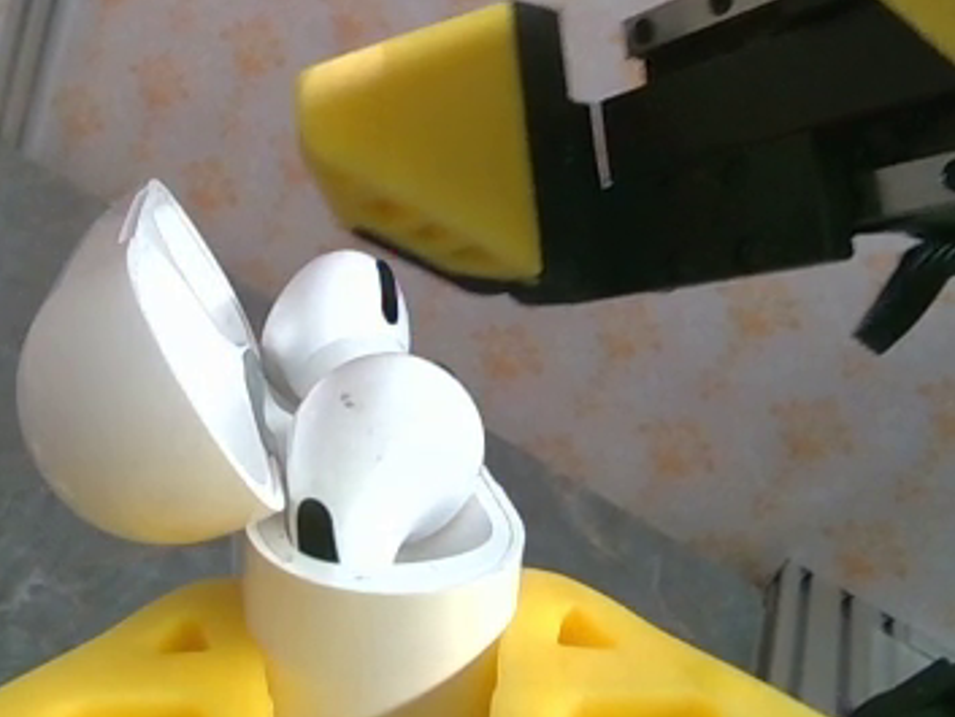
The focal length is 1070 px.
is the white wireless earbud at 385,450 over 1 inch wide no
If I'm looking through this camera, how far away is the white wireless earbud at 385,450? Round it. 3 inches
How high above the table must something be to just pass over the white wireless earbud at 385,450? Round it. 13 inches
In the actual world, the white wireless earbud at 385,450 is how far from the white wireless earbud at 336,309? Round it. 1 inch
